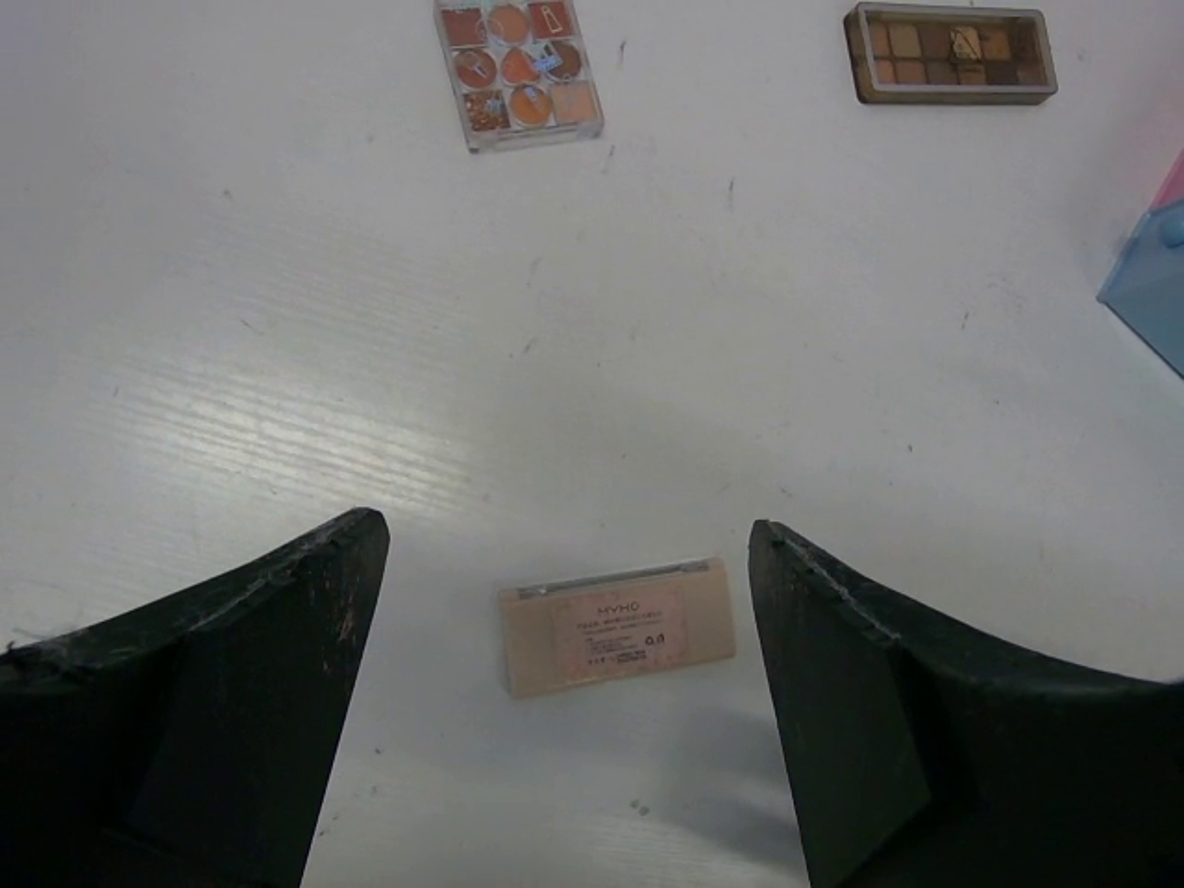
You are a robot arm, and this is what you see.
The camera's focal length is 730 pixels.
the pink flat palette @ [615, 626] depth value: 319 mm.
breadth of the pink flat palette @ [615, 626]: 44 mm.
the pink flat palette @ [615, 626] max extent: 106 mm.
